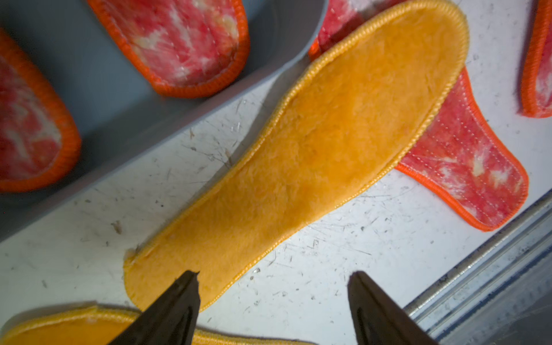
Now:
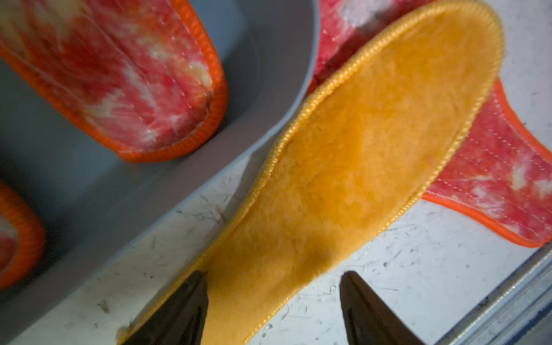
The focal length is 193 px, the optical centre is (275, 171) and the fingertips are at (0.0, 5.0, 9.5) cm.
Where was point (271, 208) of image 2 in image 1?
[273, 154]
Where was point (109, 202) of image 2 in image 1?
[137, 128]
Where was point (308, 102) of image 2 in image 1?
[313, 65]
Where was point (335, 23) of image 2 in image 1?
[341, 4]
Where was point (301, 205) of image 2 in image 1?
[298, 154]
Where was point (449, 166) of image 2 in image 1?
[422, 143]
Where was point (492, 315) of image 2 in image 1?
[449, 290]
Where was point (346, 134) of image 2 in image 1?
[341, 97]
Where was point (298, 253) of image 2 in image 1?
[291, 199]
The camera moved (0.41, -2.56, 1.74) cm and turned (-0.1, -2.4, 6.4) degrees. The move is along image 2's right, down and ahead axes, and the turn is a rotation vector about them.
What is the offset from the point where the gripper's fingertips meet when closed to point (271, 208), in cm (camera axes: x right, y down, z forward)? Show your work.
Same point in image 1: (273, 154)
Lens distortion: small
Corrected for the turn = (273, 154) rotated by (0.1, 2.4, -6.4) degrees = (279, 154)
Shift in y = 154 - 208 = -54 px
Pixels from centre = 154 - 171 = -17 px
Depth = (focal length · move down - pixels from centre · move ahead) / shift = (193 · (-2.56) - (-17) · 1.74) / (-54) = (-494.08 - (-29.58)) / (-54) = -464.5 / (-54) = 8.6 cm
Right of the camera = (x - centre x) · depth / focal length = (271 - 275) · 8.6 / 193 = -0.2 cm
Down from the camera = (y - centre y) · depth / focal length = (208 - 171) · 8.6 / 193 = 1.6 cm
From the fingertips = (right, down, depth) - fingertips = (-0.2, 1.6, 8.6) - (0.0, 5.0, 9.5) = (-0.2, -3.4, -0.9) cm
Between the fingers? no
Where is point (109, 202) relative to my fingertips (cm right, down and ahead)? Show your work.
Same point in image 1: (137, 128)
Lens distortion: small
Corrected for the turn = (137, 128) rotated by (0.1, 2.4, -6.4) degrees = (145, 144)
Shift in y = 144 - 202 = -58 px
Pixels from centre = 144 - 171 = -27 px
Depth = (focal length · move down - pixels from centre · move ahead) / shift = (193 · (-2.56) - (-27) · 1.74) / (-58) = (-494.08 - (-46.98)) / (-58) = -447.1 / (-58) = 7.7 cm
Right of the camera = (x - centre x) · depth / focal length = (109 - 275) · 7.7 / 193 = -6.6 cm
Down from the camera = (y - centre y) · depth / focal length = (202 - 171) · 7.7 / 193 = 1.2 cm
From the fingertips = (right, down, depth) - fingertips = (-6.6, 1.2, 7.7) - (0.0, 5.0, 9.5) = (-6.6, -3.8, -1.8) cm
Between the fingers? no
